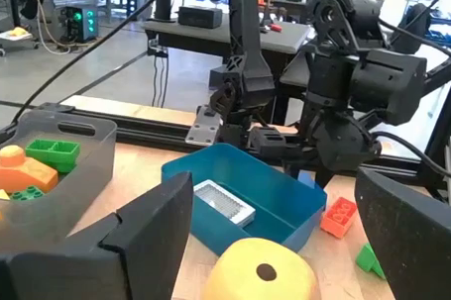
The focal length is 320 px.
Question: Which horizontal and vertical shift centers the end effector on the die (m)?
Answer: 0.00m left, 0.14m down

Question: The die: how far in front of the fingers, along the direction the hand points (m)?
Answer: 0.10m

